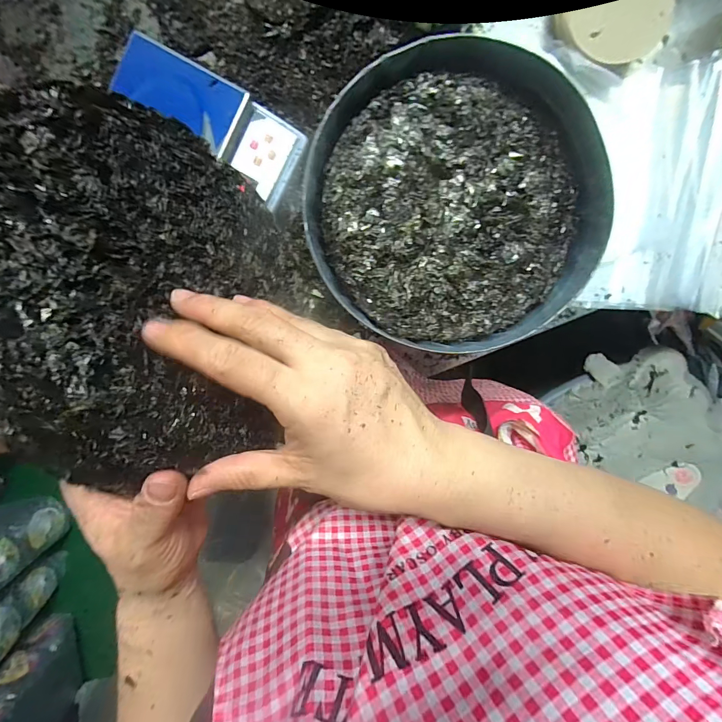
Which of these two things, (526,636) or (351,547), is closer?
(526,636)

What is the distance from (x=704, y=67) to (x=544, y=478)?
74.2 cm

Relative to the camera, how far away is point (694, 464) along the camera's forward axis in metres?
0.847

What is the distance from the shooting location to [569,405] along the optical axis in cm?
85.7

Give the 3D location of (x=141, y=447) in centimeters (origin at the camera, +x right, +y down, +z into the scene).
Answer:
(-10.0, 3.9, 17.8)

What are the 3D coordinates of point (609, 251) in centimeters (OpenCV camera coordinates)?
(43.6, -19.3, 68.7)

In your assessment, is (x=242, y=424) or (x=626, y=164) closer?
(x=242, y=424)

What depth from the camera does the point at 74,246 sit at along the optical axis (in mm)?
176

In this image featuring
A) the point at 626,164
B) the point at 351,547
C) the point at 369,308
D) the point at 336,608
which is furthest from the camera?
the point at 626,164

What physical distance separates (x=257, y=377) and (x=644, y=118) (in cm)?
79.3

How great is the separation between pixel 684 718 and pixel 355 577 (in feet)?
0.519

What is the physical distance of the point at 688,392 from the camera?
33.01 inches

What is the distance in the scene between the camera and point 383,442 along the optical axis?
186mm

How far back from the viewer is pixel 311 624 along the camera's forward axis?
0.207m

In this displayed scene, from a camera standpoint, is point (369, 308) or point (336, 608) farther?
point (369, 308)

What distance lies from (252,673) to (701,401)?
101.4 cm

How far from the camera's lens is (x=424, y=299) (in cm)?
32.6

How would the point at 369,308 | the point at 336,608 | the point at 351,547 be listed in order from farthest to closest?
the point at 369,308 > the point at 351,547 > the point at 336,608

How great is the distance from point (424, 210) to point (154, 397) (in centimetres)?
24.2

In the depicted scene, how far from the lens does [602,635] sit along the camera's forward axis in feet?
0.535

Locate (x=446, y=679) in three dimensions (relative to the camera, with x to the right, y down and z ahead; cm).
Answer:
(3.6, 13.5, 16.6)

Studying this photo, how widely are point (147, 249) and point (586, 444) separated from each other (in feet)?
3.116

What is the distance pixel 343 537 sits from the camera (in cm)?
27.8
